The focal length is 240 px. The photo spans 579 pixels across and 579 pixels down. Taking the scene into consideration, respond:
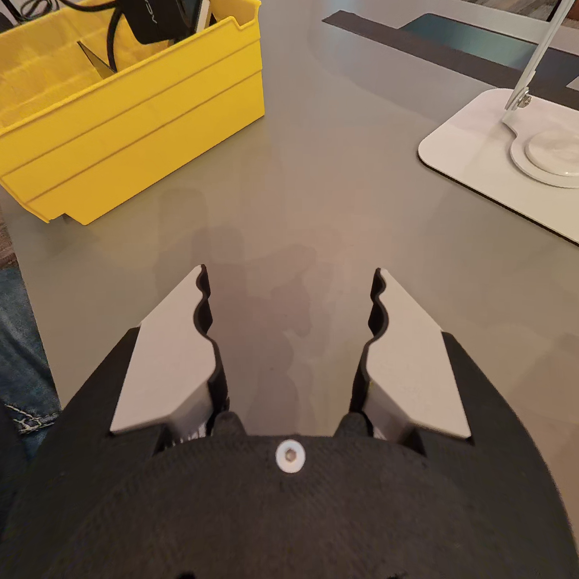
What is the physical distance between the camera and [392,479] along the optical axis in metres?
0.05

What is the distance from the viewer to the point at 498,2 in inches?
69.35

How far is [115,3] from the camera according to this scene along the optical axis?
0.29 metres

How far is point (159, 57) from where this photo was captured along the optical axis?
21.3 centimetres

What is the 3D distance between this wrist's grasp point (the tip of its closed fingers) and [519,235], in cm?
21.7

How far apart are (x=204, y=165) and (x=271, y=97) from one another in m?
0.15

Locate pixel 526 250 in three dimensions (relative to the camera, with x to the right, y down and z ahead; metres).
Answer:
(0.205, -0.034, 0.210)

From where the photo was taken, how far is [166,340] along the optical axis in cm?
8.1

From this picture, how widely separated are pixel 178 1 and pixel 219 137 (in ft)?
0.37

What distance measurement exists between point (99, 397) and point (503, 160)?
14.36 inches

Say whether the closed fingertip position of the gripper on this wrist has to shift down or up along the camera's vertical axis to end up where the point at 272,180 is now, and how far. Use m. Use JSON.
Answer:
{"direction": "up", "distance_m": 0.110}

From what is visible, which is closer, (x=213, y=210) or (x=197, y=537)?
(x=197, y=537)

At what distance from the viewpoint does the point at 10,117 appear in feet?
1.00

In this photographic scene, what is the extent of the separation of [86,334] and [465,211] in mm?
370

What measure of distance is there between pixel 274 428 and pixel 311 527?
0.476 feet

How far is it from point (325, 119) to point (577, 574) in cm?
38.3

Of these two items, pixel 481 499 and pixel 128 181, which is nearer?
pixel 481 499

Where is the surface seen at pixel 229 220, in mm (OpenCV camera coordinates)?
(-63, -74, 259)

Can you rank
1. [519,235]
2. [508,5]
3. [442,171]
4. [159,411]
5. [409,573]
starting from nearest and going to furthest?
1. [409,573]
2. [159,411]
3. [519,235]
4. [442,171]
5. [508,5]

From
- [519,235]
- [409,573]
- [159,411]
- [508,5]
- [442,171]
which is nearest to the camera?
[409,573]

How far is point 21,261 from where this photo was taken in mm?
263

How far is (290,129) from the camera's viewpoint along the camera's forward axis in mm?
313

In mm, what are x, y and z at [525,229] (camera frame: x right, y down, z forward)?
(212, -54, 219)

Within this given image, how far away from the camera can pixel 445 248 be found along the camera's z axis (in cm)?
21.9

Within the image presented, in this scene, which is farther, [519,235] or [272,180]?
[272,180]

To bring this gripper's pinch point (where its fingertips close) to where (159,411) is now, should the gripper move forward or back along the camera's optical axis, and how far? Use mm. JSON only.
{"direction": "back", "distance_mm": 91}

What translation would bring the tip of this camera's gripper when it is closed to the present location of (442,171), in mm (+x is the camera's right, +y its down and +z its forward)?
(159, -108, 100)
